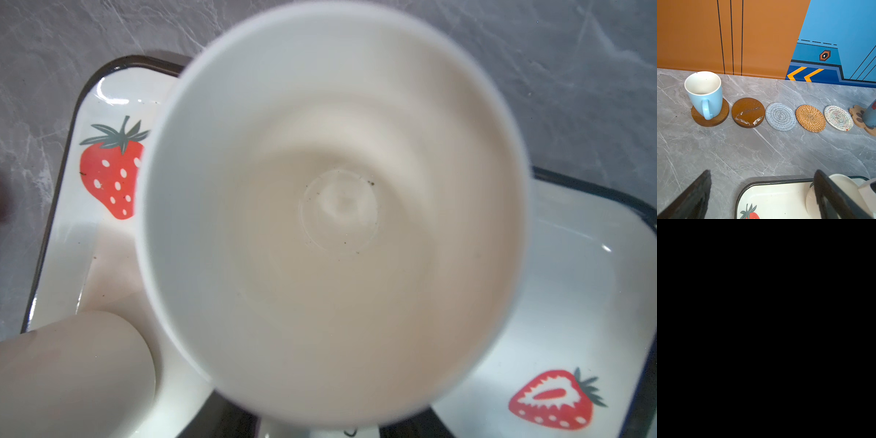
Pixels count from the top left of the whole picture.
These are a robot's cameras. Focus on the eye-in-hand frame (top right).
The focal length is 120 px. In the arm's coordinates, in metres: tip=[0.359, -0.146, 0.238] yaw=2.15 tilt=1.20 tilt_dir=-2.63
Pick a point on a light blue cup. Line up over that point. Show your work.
Light blue cup: at (704, 95)
Where the gripper would land: (744, 207)
Error right in the image ≈ -0.113 m
Error up in the image ≈ 0.178 m
Image right, in the arm's axes = (cos(yaw), sin(yaw)) = (cos(2.15), sin(2.15)) = (-0.547, 0.837)
Image up, in the arm's axes = (-sin(yaw), cos(yaw)) = (-0.837, -0.547)
Move = error right × image right + error up × image up = -0.113 × (-0.547, 0.837) + 0.178 × (-0.837, -0.547) = (-0.087, -0.192) m
New position = tip + move = (0.359, -0.146) + (-0.087, -0.192) = (0.272, -0.338) m
Length of the move = √((-0.087)² + (-0.192)²) = 0.211 m
Lined up before the move (within 0.02 m)? 0.211 ≥ 0.02, so no
